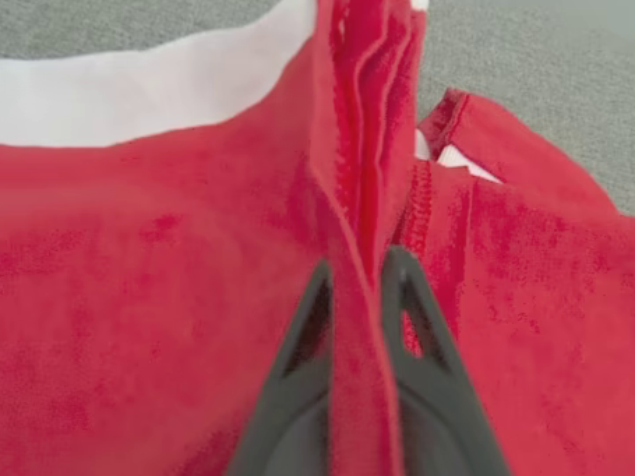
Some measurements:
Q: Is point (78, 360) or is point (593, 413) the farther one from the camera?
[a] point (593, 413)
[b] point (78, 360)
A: [a]
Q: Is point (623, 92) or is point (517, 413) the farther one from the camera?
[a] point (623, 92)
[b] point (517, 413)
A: [a]
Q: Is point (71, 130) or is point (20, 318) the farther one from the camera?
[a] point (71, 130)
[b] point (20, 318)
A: [a]
